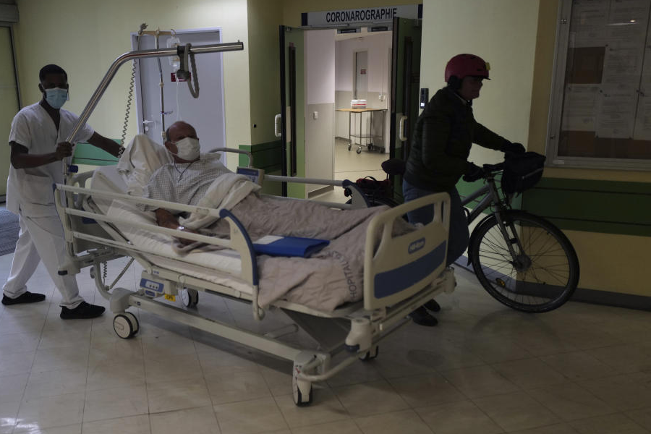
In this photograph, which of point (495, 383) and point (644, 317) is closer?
point (495, 383)

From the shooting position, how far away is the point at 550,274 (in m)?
3.74

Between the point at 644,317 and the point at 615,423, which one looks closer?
the point at 615,423

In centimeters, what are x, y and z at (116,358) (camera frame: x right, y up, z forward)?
(-115, -78, 305)

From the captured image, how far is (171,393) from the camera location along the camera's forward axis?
2703 mm

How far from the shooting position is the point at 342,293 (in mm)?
2262

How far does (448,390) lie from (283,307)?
98 centimetres

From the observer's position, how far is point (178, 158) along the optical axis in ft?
11.0

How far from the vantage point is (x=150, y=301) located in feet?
10.4

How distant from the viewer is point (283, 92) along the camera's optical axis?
5.82 metres

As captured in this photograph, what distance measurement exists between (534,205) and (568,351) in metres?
1.05

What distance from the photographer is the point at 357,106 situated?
11867 millimetres

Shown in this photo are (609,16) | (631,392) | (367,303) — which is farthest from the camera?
(609,16)

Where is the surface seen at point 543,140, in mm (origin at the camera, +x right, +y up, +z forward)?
(1450, 508, 3667)

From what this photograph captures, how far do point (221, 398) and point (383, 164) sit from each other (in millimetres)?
1973

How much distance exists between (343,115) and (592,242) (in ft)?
33.6

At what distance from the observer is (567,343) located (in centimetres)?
319

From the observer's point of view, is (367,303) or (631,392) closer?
(367,303)

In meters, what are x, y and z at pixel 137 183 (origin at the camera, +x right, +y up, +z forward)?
(-1.11, 0.20, 3.25)

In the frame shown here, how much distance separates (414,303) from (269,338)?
2.37 ft

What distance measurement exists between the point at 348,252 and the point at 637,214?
7.15ft

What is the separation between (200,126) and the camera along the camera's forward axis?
607cm

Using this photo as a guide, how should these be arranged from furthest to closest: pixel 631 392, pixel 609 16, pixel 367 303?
pixel 609 16 → pixel 631 392 → pixel 367 303
